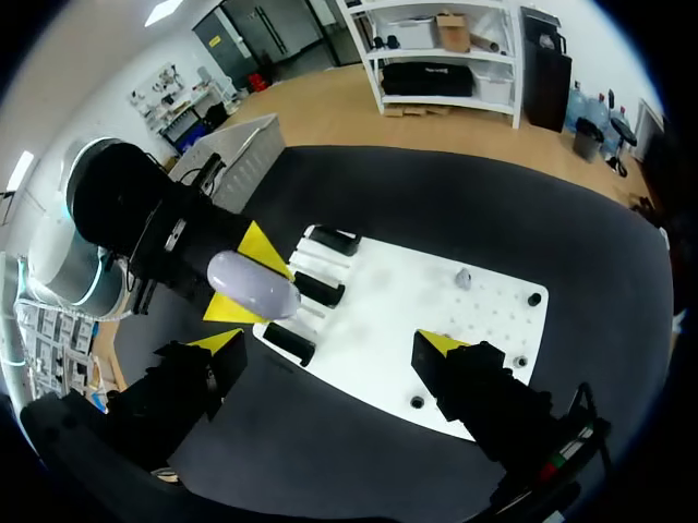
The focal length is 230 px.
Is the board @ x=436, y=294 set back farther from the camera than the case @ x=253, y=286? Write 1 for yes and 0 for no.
1
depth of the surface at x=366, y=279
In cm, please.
23.8 cm.
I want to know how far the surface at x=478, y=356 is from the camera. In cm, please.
6.4 cm.
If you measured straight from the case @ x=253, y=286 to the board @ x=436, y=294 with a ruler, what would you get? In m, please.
0.169 m.
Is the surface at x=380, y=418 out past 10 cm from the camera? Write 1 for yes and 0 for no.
1
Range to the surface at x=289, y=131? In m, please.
2.077 m.
